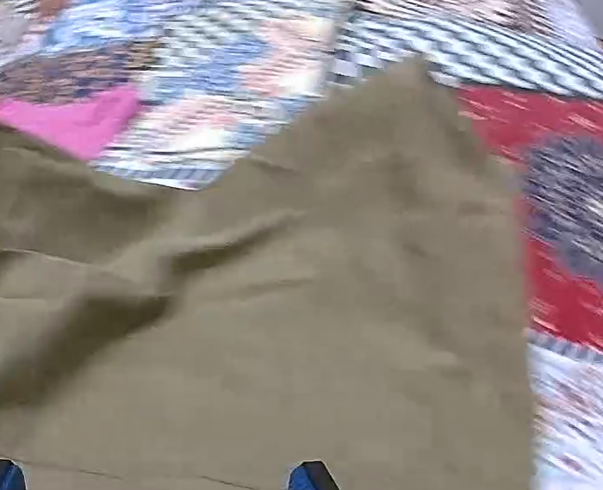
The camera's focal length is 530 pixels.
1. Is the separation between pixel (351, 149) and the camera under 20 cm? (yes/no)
No.
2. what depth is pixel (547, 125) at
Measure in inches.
13.2 in.
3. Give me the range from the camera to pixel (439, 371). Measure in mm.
208 mm.
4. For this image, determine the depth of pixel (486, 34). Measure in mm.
411 mm.
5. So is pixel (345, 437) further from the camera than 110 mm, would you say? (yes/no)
Yes.
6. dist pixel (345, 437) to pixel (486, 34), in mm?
369 mm.
